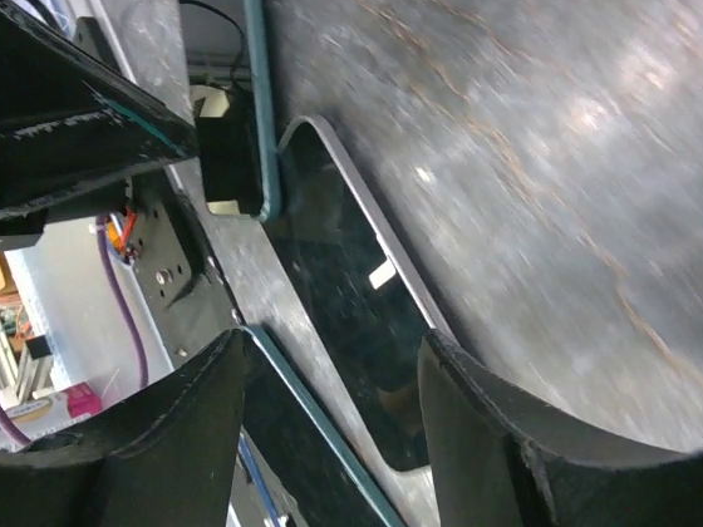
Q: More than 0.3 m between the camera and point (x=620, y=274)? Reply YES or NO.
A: NO
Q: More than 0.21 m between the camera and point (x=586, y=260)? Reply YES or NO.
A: NO
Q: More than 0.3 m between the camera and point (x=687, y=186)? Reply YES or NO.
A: NO
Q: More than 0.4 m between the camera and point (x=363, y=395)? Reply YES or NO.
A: NO
